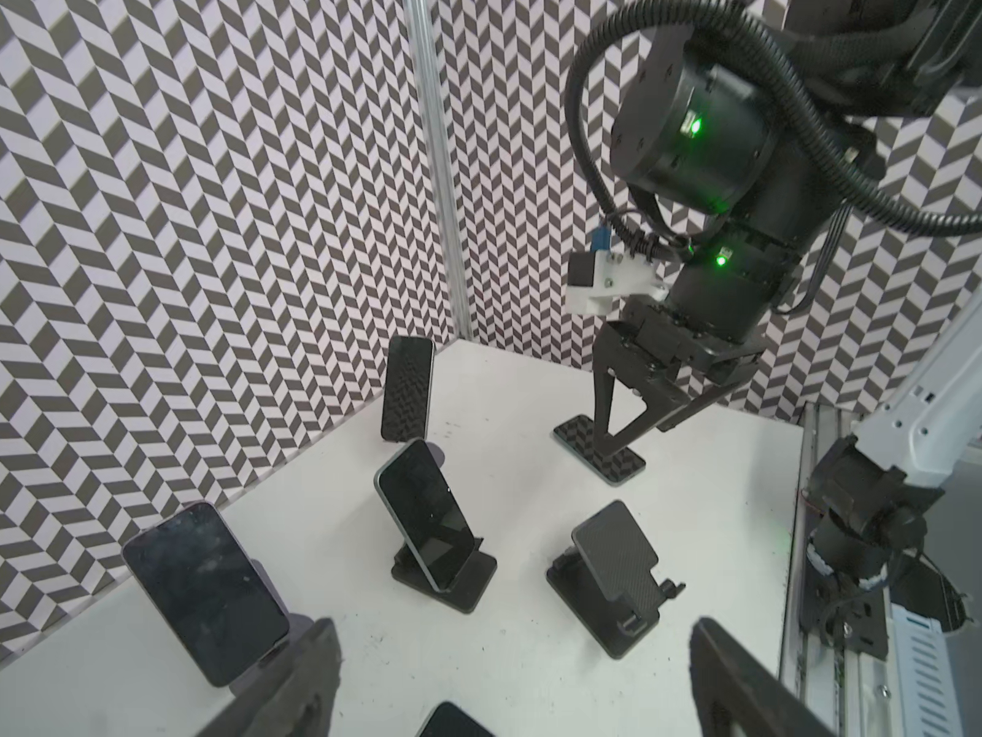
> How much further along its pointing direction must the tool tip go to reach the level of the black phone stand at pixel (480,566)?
296 millimetres
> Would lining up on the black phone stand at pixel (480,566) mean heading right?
No
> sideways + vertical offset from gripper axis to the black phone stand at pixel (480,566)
Left: 24 millimetres, then down: 298 millimetres
